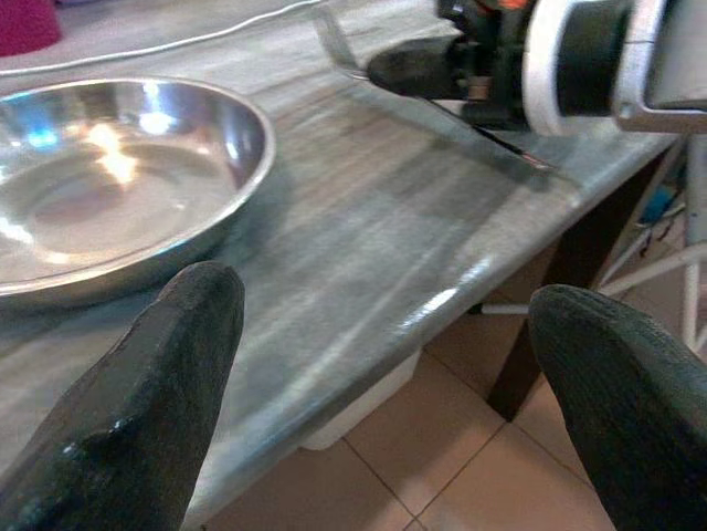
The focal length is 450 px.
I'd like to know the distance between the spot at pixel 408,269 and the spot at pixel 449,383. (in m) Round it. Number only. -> 0.83
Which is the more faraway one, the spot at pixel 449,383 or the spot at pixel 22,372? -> spot at pixel 449,383
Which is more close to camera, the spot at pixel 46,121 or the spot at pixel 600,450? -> spot at pixel 600,450
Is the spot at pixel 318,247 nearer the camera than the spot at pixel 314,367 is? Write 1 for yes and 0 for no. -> 0
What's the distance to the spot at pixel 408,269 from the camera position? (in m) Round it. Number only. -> 0.18
